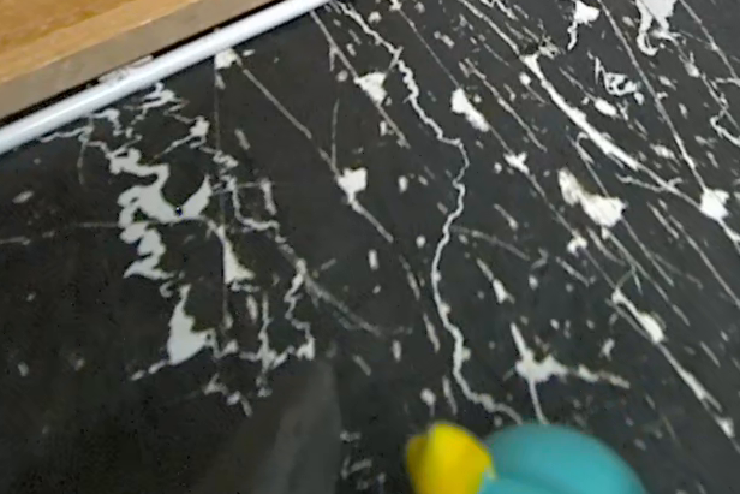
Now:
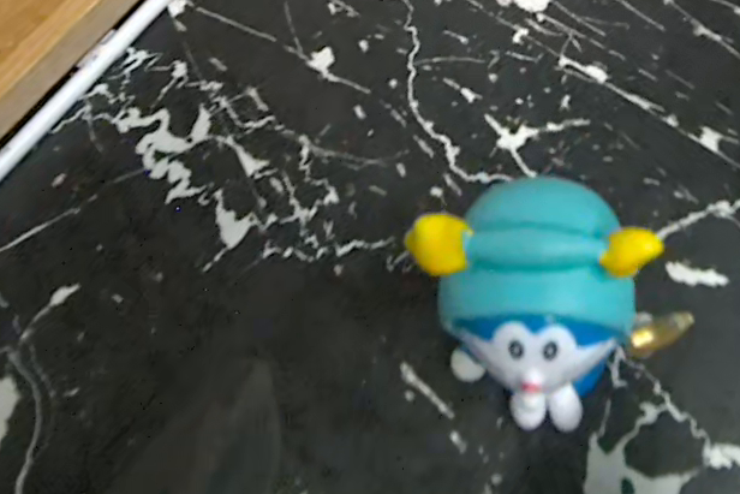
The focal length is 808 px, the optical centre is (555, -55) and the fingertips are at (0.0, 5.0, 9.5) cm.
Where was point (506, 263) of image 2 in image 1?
out of view
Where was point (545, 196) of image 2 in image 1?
[590, 463]
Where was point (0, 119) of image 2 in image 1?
out of view
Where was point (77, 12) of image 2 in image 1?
[125, 23]
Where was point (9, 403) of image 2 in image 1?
out of view
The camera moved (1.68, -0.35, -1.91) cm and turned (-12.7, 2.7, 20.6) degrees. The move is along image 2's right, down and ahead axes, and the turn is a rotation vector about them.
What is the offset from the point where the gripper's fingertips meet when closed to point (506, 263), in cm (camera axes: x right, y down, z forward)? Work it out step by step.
Same point in image 1: out of view, so can't triangulate
Depth by eye ≈ 12.0 cm
Right of the camera ≈ -0.7 cm
Down from the camera ≈ 4.4 cm
From the fingertips = (right, down, depth) - fingertips = (-0.7, 4.4, 12.0) - (0.0, 5.0, 9.5) = (-0.7, -0.6, 2.5) cm
If I closed now, would that point be between the fingertips? no
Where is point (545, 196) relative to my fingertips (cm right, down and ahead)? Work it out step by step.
Same point in image 1: (590, 463)
Lens distortion: small
Without the rotation = (590, 463) rotated by (12.7, -2.7, -20.6) degrees = (682, 207)
Parallax in x = 682 - 545 = 137 px
Pixels from centre = 682 - 555 = 127 px
Depth = (focal length × move right - pixels from centre × move ahead) / parallax = (808 × 1.68 - 127 × (-1.91)) / 137 = (1357.44 - (-242.57)) / 137 = 1600.01 / 137 = 11.7 cm
Right of the camera ≈ -0.1 cm
Down from the camera ≈ 3.4 cm
From the fingertips = (right, down, depth) - fingertips = (-0.1, 3.4, 11.7) - (0.0, 5.0, 9.5) = (-0.1, -1.6, 2.2) cm
If I closed now, would that point be between the fingertips? no
